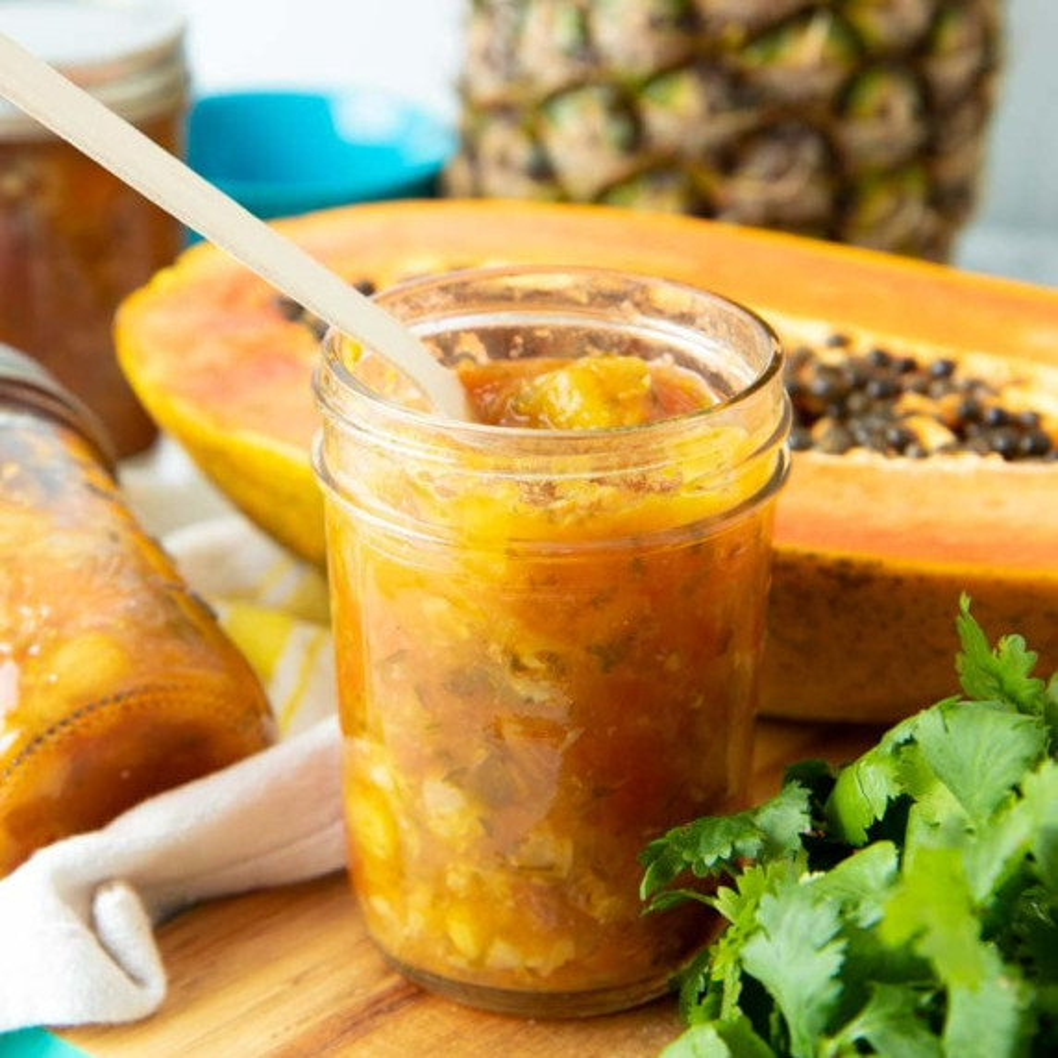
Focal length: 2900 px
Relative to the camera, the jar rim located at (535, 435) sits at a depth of 40 centimeters.
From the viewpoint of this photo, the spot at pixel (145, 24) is 66 centimeters away.
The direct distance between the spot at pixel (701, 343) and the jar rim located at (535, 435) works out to 6 centimeters.
